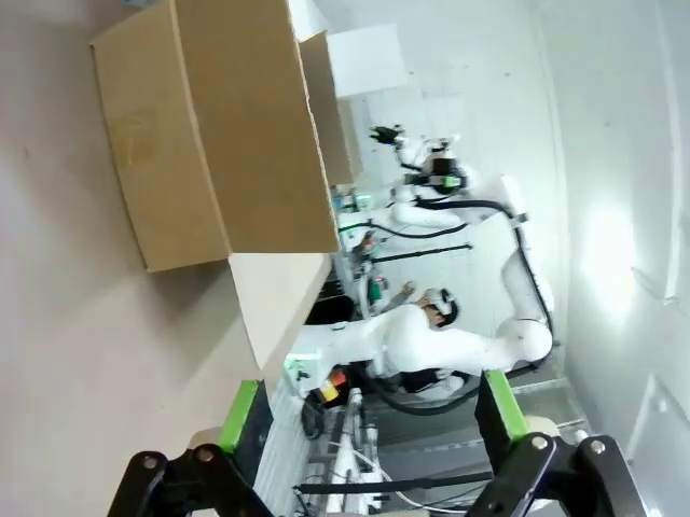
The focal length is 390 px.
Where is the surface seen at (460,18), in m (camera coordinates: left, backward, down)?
(-0.901, -2.678, -2.171)

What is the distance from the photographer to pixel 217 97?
278 mm

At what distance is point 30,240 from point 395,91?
3.23m

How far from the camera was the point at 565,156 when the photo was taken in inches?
116.19

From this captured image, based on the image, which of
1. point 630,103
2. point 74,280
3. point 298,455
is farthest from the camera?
point 630,103

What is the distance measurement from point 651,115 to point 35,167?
8.574 feet

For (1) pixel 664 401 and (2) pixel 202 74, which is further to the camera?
(1) pixel 664 401

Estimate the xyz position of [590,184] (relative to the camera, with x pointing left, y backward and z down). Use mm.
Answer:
(-1869, -2628, -739)

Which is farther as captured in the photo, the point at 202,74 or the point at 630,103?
the point at 630,103

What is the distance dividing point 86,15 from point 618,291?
3192mm

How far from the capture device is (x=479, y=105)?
295.2 centimetres

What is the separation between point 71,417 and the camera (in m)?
0.23

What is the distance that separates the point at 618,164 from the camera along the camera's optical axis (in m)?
2.18

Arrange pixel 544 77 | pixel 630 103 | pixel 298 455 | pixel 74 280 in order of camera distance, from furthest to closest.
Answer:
pixel 544 77 > pixel 630 103 > pixel 298 455 > pixel 74 280

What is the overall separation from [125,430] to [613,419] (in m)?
3.50

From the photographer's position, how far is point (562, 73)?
8.408 ft

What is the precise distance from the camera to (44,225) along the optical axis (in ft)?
0.77

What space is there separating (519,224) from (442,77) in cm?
248.1

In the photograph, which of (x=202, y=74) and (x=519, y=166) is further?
(x=519, y=166)

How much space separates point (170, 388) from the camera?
1.220 ft

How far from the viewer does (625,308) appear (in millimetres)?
2392

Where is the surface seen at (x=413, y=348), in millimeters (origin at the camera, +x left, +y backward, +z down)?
(-142, -900, 165)

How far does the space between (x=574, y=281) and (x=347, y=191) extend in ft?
8.02
